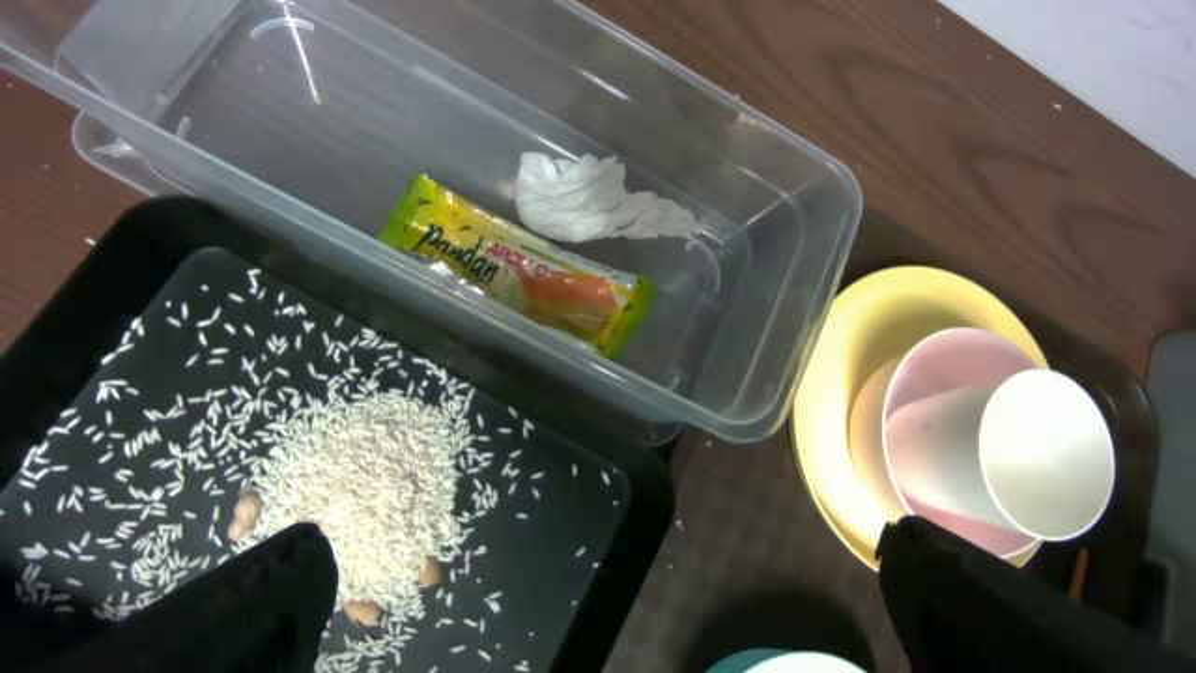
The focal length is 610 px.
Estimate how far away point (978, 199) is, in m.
0.41
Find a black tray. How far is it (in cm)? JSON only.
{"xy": [176, 240], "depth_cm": 27.9}
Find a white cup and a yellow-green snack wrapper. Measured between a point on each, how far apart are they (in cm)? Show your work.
White cup: at (1002, 445), depth ~ 27.5 cm
Yellow-green snack wrapper: at (583, 298), depth ~ 31.0 cm
Difference in the image plane ~ 20.4 cm
Depth difference = 31.0 - 27.5 = 3.5 cm
Straight-line distance = sqrt(difference in the image plane**2 + depth difference**2) = sqrt(20.4**2 + 3.5**2) = 20.7 cm
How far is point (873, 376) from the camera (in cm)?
34.8
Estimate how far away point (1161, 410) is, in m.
0.40
